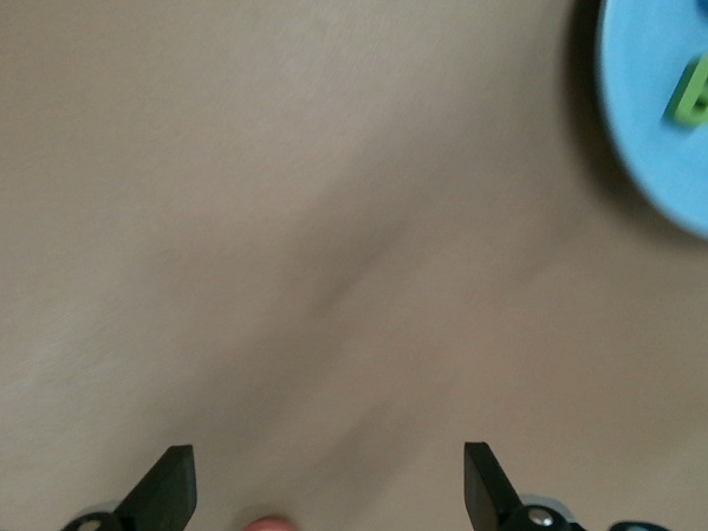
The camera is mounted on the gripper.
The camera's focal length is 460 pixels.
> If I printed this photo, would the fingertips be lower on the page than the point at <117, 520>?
No.
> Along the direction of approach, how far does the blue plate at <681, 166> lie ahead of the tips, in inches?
Looks like 3.2 in.
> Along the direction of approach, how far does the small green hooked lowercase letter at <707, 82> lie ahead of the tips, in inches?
Looks like 3.1 in.
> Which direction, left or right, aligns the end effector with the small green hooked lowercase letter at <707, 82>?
I'd say right.
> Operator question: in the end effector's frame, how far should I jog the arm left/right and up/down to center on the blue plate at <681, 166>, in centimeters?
To line the gripper up with the blue plate at <681, 166> in its own frame, it should move 17.7 cm to the right and 11.2 cm up.
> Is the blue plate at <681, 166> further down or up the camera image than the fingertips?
The blue plate at <681, 166> is further up in the camera image.
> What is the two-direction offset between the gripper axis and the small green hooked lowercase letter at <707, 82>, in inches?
Move 7.2 in to the right and 6.0 in up.
